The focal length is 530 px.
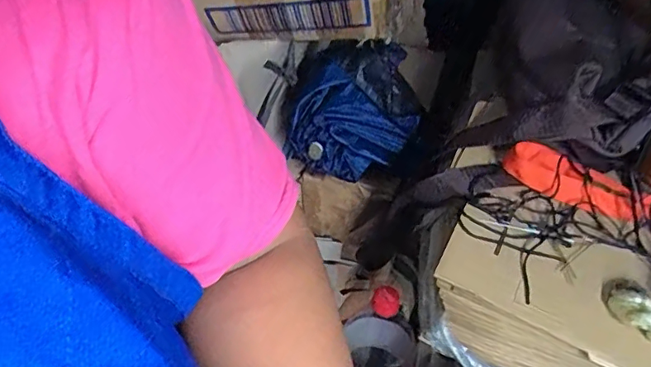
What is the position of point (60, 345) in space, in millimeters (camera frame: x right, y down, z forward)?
(-68, 42, 134)

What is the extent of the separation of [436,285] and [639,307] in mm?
143

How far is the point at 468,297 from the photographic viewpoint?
39.4 centimetres

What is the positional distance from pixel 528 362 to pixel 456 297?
71 millimetres

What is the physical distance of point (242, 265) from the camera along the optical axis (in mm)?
271

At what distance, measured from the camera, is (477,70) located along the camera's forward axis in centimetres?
69.4

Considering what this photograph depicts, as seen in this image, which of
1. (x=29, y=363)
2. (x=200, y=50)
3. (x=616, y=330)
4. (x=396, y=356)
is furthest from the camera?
(x=396, y=356)

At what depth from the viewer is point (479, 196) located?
44.9cm

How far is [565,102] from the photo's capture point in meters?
0.47

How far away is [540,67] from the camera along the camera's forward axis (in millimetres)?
459

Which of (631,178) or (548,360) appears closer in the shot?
(548,360)

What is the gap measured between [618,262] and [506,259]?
0.313 feet

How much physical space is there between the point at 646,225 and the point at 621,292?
92 millimetres

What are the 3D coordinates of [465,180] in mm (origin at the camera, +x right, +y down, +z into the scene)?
(125, -3, 469)

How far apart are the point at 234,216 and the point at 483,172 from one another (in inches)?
11.39

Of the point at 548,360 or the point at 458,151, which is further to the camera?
the point at 458,151

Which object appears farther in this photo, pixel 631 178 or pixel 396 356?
pixel 396 356

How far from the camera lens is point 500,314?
389 mm

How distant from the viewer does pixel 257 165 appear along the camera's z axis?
27.0cm

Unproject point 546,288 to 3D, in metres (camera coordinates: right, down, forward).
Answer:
(0.170, 0.081, 0.404)

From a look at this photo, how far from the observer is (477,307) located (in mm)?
394

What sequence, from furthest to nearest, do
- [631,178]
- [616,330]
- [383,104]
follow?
[383,104]
[631,178]
[616,330]

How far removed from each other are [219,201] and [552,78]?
358mm
